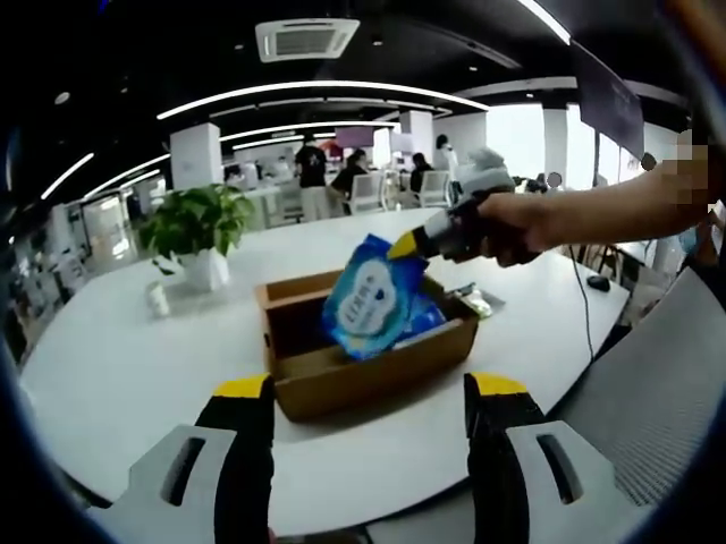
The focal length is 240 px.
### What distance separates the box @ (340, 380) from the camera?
0.8 ft

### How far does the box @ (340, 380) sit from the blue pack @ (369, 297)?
0.4 ft

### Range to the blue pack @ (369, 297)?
1.0 ft

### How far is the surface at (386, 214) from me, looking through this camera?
4.1 ft

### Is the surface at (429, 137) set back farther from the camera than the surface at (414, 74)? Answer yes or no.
Yes

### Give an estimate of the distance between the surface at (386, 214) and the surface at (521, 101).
17.2 ft

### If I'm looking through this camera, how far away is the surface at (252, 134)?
17.9 ft

